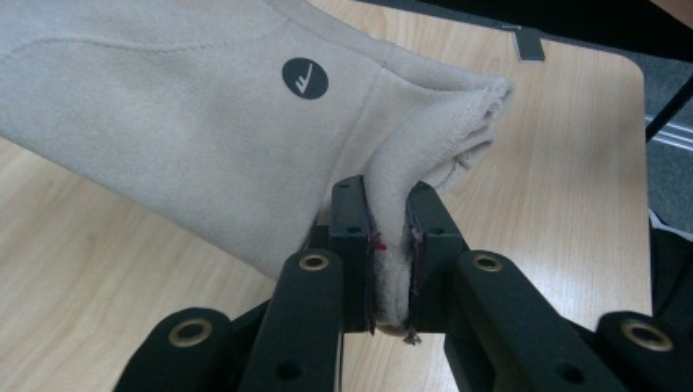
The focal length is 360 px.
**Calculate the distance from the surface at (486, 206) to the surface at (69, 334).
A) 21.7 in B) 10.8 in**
B) 10.8 in

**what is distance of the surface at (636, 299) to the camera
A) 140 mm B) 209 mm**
B) 209 mm

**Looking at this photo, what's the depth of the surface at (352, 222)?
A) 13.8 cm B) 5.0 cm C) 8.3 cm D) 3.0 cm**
C) 8.3 cm

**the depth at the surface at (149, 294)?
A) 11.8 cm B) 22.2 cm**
B) 22.2 cm

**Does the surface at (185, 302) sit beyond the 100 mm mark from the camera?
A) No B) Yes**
B) Yes

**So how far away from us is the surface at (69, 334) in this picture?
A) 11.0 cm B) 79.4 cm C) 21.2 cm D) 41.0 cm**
C) 21.2 cm

